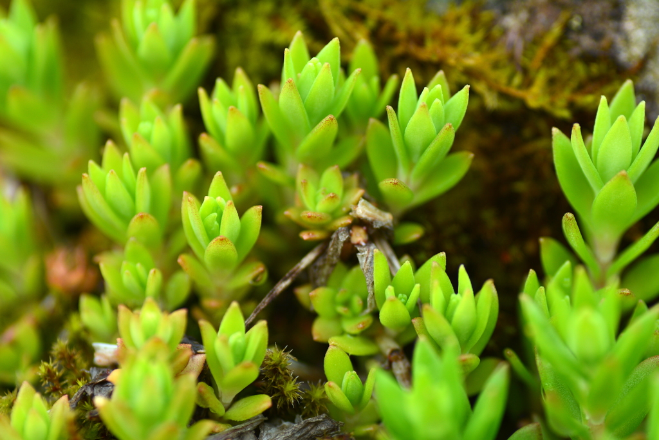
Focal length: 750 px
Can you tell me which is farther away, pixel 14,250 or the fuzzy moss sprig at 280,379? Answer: Probably pixel 14,250.
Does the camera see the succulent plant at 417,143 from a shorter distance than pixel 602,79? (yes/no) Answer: Yes.
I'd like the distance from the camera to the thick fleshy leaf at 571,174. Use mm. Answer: Depth: 111 millimeters.
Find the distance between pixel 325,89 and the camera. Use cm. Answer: Looks like 11 centimeters.
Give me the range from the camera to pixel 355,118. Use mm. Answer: Maybe 119 millimeters.
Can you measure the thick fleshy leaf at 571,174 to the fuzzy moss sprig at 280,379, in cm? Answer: I'd say 5 centimeters.
